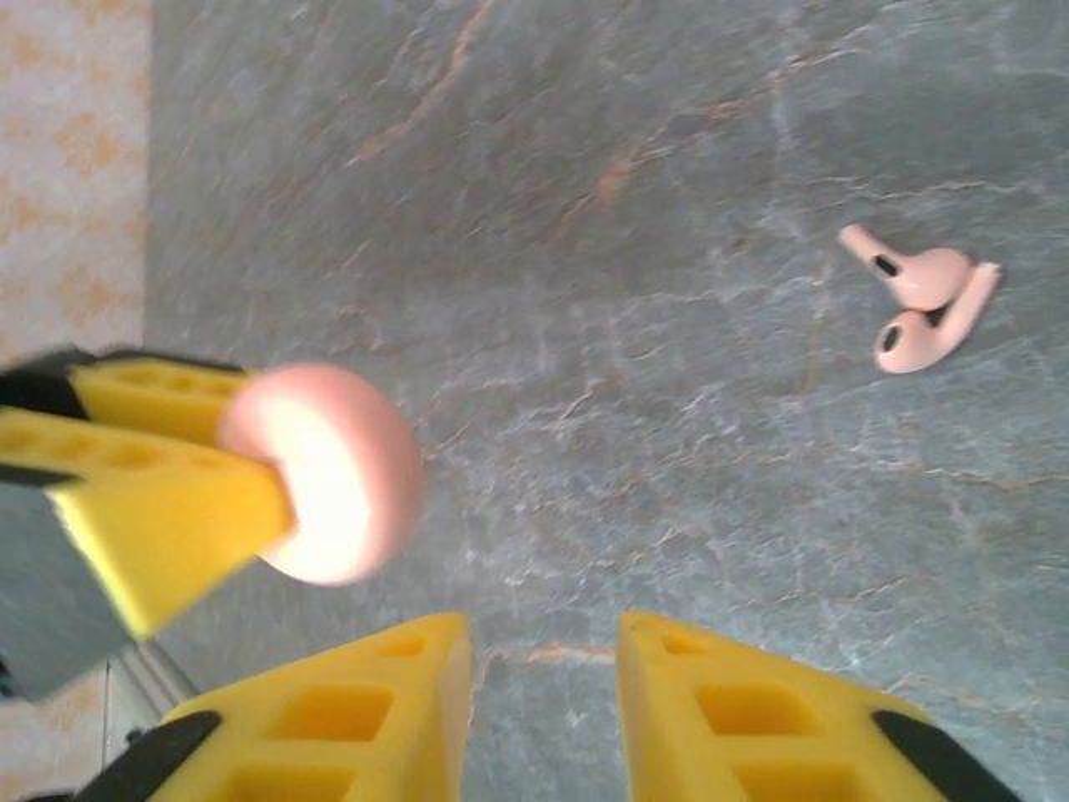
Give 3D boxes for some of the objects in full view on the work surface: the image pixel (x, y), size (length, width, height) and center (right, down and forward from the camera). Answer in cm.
white wireless earbud: [909, 343], [3.2, 1.2, 1.6], [9.7, -1.9, 15.3] cm

